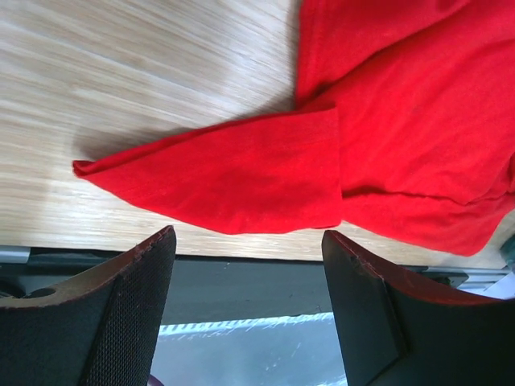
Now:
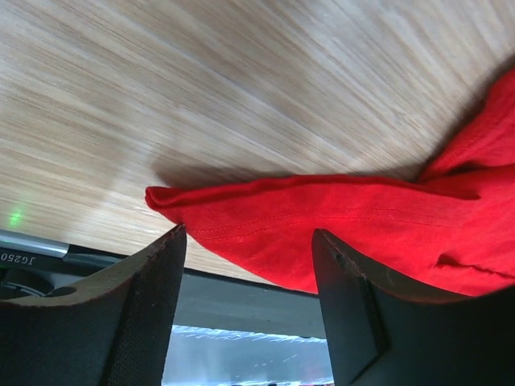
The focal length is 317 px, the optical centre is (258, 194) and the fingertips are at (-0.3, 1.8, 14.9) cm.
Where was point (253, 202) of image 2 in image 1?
[163, 157]
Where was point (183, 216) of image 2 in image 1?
[106, 179]
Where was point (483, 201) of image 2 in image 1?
[341, 109]
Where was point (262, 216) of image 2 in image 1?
[175, 169]
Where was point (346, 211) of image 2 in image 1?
[245, 150]
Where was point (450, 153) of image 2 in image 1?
[302, 79]
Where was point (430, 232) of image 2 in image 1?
[318, 149]
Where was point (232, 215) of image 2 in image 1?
[148, 171]
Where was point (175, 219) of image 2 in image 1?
[103, 186]
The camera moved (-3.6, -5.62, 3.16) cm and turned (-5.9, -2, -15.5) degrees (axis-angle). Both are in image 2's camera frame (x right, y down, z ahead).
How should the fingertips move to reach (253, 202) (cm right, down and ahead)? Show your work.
Same point in image 1: (163, 157)
Lens distortion: small
Corrected for the turn = (163, 157) rotated by (5.9, 2, 15.5) degrees = (191, 101)
Shift in y = 101 - 202 = -101 px
Pixels from centre = 101 - 194 = -93 px
Depth = (focal length × move down - pixels from centre × move ahead) / shift = (317 × (-5.62) - (-93) × 3.16) / (-101) = (-1781.54 - (-293.88)) / (-101) = -1487.66 / (-101) = 14.7 cm
Right of the camera = (x - centre x) × depth / focal length = (253 - 258) × 14.7 / 317 = -0.2 cm
Down from the camera = (y - centre y) × depth / focal length = (202 - 194) × 14.7 / 317 = 0.4 cm
Offset = (right, down, depth) - fingertips = (-0.2, 0.4, 14.7) - (-0.3, 1.8, 14.9) = (0.1, -1.4, -0.2) cm
Between the fingers? maybe
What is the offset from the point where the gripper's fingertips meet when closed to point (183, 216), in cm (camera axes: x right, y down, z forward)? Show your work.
Same point in image 1: (106, 179)
Lens distortion: small
Corrected for the turn = (106, 179) rotated by (5.9, 2, 15.5) degrees = (131, 108)
Shift in y = 108 - 216 = -108 px
Pixels from centre = 108 - 194 = -86 px
Depth = (focal length × move down - pixels from centre × move ahead) / shift = (317 × (-5.62) - (-86) × 3.16) / (-108) = (-1781.54 - (-271.76)) / (-108) = -1509.78 / (-108) = 14.0 cm
Right of the camera = (x - centre x) × depth / focal length = (183 - 258) × 14.0 / 317 = -3.3 cm
Down from the camera = (y - centre y) × depth / focal length = (216 - 194) × 14.0 / 317 = 1.0 cm
Offset = (right, down, depth) - fingertips = (-3.3, 1.0, 14.0) - (-0.3, 1.8, 14.9) = (-3.0, -0.8, -0.9) cm
Between the fingers? maybe
